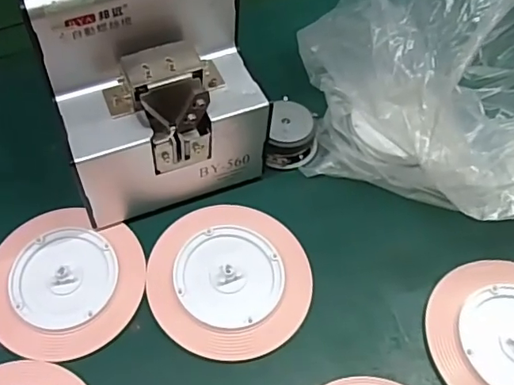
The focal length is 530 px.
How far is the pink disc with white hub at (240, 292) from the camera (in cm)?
33.4
